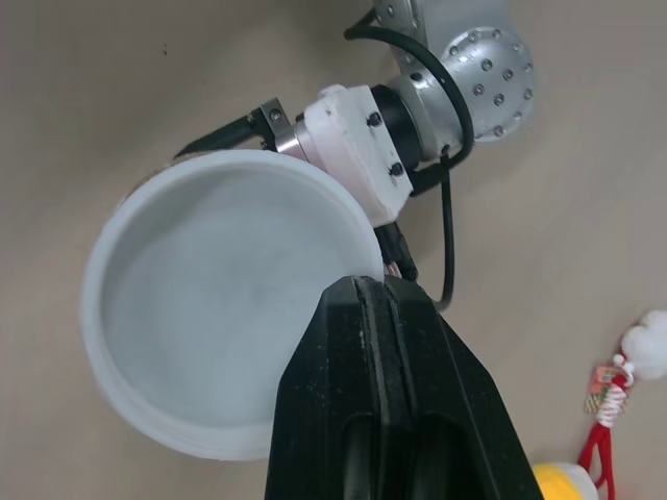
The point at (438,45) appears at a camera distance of 19.8 cm.
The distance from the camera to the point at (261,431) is 9.9 cm.
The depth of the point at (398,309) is 7.3 cm.
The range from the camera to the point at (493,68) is 20.0 cm.
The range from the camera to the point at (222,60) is 23.2 cm.
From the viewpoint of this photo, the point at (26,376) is 21.1 cm away.
